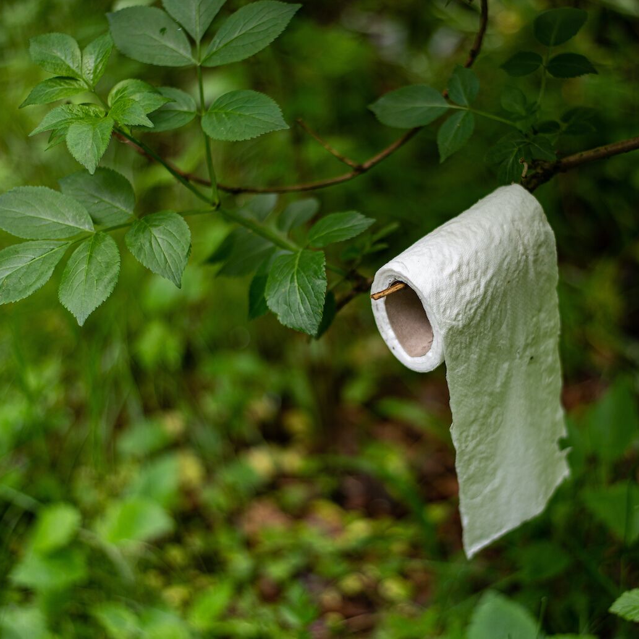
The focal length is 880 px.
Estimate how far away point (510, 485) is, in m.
0.53
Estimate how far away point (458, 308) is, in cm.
44.1
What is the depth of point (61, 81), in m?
0.48
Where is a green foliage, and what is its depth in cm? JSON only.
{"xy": [248, 31], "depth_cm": 48.4}
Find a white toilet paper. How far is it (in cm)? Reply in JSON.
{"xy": [488, 351], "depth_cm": 47.7}
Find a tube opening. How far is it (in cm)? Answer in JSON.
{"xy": [409, 322], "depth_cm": 47.5}
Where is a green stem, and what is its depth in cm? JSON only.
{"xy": [207, 138], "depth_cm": 48.5}
